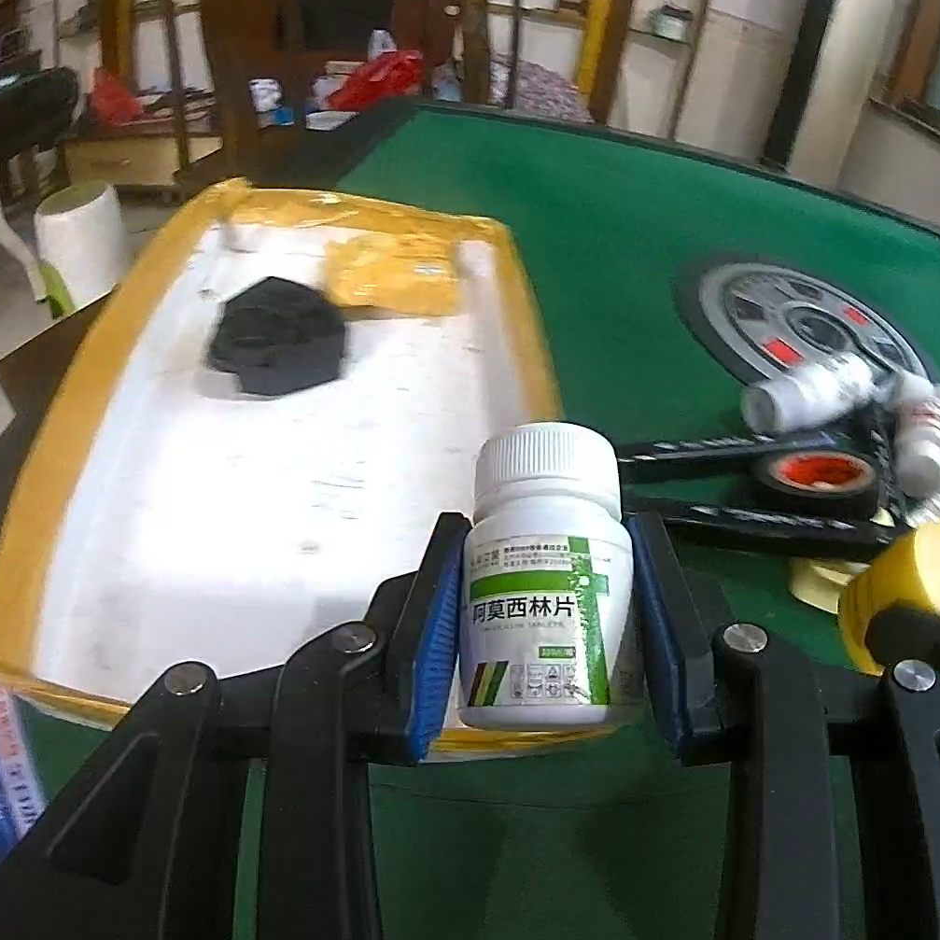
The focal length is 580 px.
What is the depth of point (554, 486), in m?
0.10
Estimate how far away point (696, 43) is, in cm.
184.0
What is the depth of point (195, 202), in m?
0.26
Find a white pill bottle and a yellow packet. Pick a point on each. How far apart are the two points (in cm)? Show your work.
White pill bottle: at (545, 581), depth ~ 9.0 cm
Yellow packet: at (389, 268), depth ~ 29.2 cm
Difference in the image plane ~ 12.4 cm
Depth difference = 29.2 - 9.0 = 20.2 cm
Straight-line distance = sqrt(difference in the image plane**2 + depth difference**2) = sqrt(12.4**2 + 20.2**2) = 23.7 cm
